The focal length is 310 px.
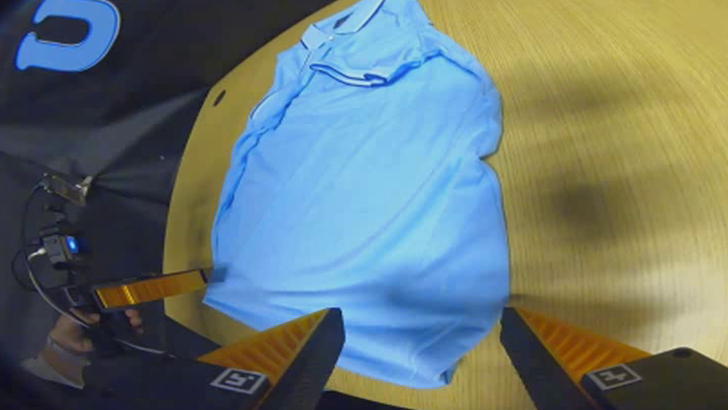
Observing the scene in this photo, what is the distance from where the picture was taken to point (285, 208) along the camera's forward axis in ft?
1.109

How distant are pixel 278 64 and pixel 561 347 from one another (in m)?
0.606

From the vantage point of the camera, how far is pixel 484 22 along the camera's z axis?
0.254 metres

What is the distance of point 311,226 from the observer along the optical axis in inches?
11.99

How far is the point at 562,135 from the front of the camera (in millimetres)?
184

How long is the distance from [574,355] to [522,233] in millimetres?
127

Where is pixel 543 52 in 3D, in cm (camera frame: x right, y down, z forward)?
(15.4, -16.0, 20.5)

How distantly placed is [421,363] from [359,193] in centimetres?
17.3

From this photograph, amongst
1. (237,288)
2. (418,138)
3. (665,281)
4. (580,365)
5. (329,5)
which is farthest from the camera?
(329,5)

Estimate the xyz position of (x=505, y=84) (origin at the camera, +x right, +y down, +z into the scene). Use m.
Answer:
(0.117, -0.120, 0.224)

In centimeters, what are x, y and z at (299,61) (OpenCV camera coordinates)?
(-12.2, -27.5, 45.7)

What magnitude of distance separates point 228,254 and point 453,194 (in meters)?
0.320

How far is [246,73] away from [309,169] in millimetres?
469

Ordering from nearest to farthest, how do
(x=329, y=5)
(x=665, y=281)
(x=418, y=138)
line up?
(x=665, y=281), (x=418, y=138), (x=329, y=5)

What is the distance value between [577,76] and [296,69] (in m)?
0.421

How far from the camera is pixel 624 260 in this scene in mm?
138

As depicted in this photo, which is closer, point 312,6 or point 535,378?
point 535,378

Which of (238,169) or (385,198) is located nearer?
(385,198)

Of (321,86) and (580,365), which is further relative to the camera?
(321,86)

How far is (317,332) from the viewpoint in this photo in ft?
0.412

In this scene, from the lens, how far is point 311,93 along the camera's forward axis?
1.288 feet

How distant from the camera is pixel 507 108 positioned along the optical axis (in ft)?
0.714

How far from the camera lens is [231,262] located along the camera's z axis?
0.379 metres
